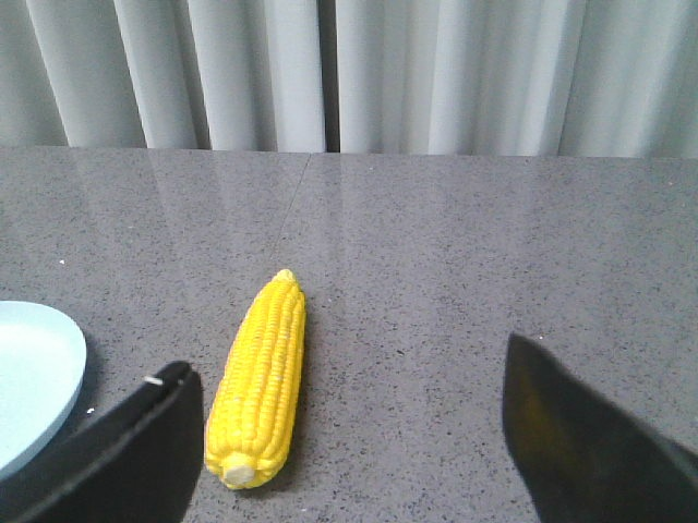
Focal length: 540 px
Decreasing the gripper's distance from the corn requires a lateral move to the left.
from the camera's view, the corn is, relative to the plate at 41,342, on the right.
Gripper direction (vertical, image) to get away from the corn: up.
